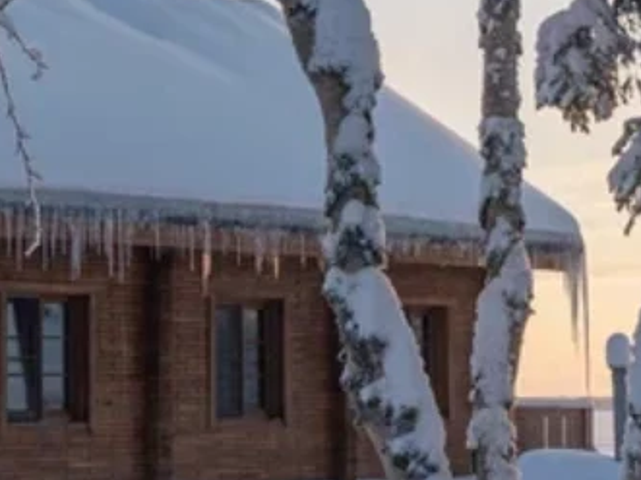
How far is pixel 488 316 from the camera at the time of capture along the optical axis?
8.01m

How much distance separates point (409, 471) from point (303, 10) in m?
1.46

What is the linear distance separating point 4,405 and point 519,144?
50.4 feet

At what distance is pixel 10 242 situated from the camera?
73.6 ft

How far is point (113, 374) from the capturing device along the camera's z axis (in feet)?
77.4

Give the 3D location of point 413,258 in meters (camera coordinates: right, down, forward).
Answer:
(0.98, 0.19, 24.96)

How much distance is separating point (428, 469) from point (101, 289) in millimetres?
16420

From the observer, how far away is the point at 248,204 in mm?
22551

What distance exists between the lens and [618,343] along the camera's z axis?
70.4 ft

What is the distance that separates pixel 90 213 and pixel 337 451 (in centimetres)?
535

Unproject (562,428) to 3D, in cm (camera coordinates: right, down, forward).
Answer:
(294, 228, 2882)

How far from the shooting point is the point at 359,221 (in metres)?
7.24

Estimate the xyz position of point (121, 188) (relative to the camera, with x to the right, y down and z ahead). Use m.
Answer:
(-1.83, -0.47, 21.65)

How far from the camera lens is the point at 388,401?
7.30 meters

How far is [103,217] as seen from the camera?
21479mm

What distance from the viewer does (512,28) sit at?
8.05 m
